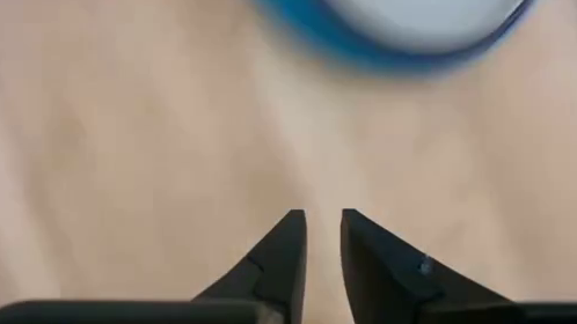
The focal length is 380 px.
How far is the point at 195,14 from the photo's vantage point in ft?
0.957

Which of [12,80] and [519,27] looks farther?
[519,27]

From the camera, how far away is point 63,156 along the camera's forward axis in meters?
0.283

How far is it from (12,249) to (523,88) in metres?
0.425

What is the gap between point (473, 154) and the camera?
0.307m

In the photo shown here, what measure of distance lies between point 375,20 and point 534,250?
22.9 centimetres

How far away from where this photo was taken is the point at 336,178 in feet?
0.981

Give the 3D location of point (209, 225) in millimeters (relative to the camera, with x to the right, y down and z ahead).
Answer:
(-62, 49, 291)

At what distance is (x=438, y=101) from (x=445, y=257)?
128 millimetres

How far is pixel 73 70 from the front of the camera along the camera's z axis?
0.933 feet

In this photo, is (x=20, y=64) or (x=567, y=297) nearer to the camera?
(x=20, y=64)

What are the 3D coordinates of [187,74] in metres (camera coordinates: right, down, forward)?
(-0.079, -0.068, 0.291)

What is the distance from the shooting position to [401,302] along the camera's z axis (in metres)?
0.063

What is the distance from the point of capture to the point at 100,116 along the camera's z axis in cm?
28.5

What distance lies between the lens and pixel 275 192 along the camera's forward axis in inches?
11.62

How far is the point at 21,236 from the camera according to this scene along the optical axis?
0.916 feet

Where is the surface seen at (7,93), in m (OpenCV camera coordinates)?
(-0.215, -0.053, 0.281)

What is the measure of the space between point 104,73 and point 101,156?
0.212 feet

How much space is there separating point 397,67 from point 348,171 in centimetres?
8.8

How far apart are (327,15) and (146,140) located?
168mm
